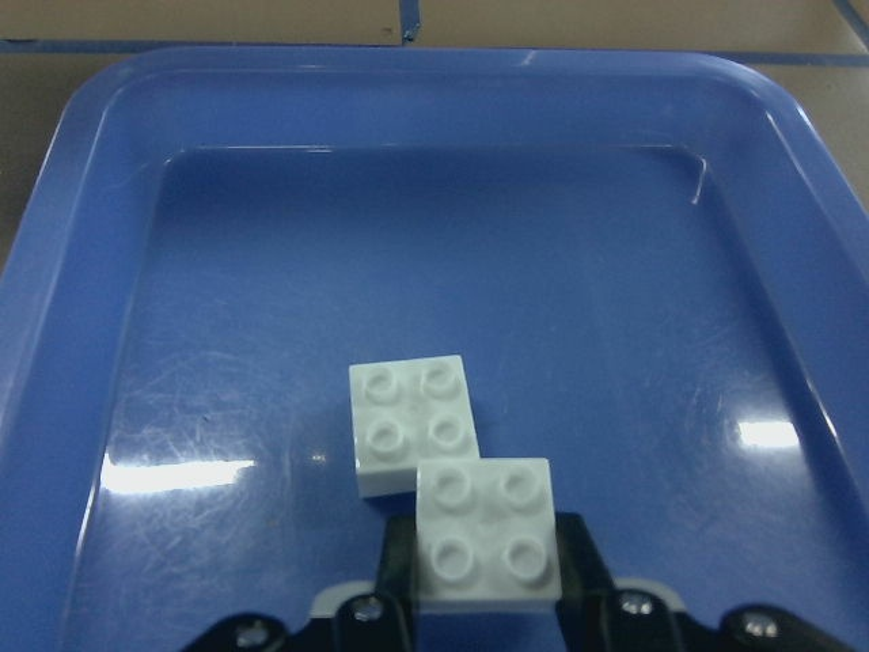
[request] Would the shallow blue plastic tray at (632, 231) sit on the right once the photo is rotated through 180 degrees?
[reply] no
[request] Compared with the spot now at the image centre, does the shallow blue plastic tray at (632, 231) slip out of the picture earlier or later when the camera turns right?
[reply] later
